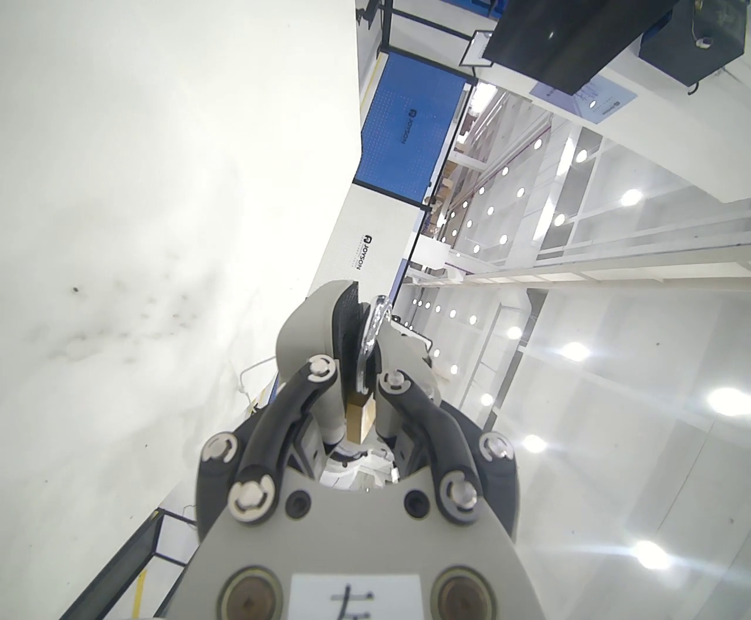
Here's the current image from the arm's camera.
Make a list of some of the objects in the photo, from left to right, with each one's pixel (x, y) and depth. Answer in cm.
blue partition panel: [405, 130], 284.2 cm
ceiling light: [533, 444], 441.0 cm
ceiling light: [566, 159], 427.9 cm
ceiling light: [576, 351], 414.7 cm
ceiling light: [632, 196], 347.9 cm

